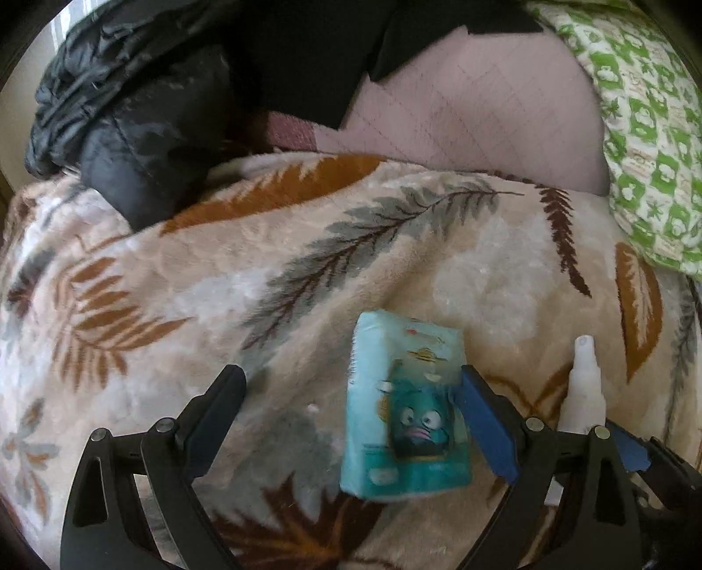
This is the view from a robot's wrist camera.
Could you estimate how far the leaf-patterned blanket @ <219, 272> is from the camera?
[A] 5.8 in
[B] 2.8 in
A
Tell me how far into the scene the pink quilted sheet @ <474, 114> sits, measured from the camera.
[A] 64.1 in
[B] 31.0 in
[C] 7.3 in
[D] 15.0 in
C
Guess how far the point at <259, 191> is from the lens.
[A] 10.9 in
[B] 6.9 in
B
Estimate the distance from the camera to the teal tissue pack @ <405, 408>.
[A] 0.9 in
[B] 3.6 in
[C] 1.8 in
B
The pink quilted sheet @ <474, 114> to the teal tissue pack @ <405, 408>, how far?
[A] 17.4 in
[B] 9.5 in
B
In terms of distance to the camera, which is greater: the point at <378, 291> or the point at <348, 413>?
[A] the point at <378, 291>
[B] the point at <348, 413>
A
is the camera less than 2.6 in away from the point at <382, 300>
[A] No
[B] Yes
A
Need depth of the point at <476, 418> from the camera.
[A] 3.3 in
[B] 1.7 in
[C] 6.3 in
A
